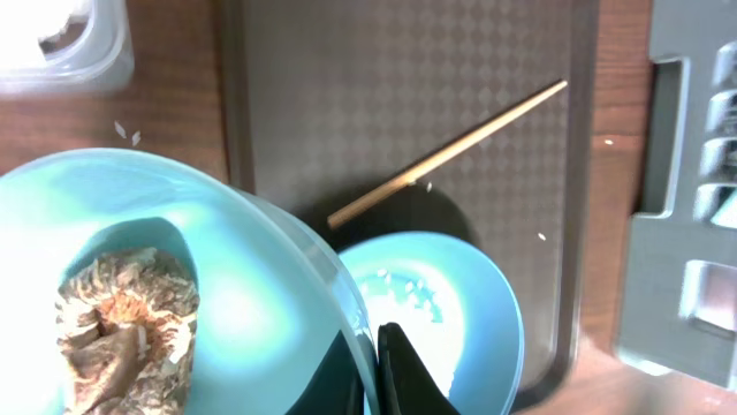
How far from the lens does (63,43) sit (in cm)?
19.2

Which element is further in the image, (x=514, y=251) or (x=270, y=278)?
(x=514, y=251)

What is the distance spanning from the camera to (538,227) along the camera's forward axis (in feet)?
1.11

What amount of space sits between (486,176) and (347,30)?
0.512 feet

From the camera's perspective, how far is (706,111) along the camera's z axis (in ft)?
1.07

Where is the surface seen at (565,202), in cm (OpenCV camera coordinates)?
(18.1, -0.6, 34.7)

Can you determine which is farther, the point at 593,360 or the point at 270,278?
the point at 593,360

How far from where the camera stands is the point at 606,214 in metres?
0.38

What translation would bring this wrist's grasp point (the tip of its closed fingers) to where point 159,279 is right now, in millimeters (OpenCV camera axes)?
(-69, -10, 28)

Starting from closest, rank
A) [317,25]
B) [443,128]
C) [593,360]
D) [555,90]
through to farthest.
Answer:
[317,25]
[443,128]
[555,90]
[593,360]

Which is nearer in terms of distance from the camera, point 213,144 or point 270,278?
point 270,278

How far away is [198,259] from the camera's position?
0.415 feet

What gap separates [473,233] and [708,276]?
0.23 m

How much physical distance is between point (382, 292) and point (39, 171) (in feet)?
0.70

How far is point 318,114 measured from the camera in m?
0.25

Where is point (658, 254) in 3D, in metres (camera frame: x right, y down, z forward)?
(0.283, 0.045, 0.365)

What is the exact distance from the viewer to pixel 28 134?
192mm

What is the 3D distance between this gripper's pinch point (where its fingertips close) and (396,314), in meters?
0.20

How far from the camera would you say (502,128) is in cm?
30.7

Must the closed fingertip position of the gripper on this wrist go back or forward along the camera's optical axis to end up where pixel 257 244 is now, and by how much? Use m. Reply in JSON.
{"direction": "forward", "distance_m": 0.024}

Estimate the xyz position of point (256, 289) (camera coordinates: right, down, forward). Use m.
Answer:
(-0.038, 0.027, 0.124)

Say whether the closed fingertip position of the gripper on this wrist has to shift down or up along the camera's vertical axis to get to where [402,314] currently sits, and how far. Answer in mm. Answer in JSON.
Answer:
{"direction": "down", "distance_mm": 47}

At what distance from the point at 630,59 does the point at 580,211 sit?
156mm

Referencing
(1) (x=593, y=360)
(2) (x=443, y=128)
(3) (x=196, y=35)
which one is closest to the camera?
(3) (x=196, y=35)

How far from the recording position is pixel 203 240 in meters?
0.12

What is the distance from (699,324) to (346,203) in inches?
13.78

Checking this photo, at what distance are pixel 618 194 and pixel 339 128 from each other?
305 mm
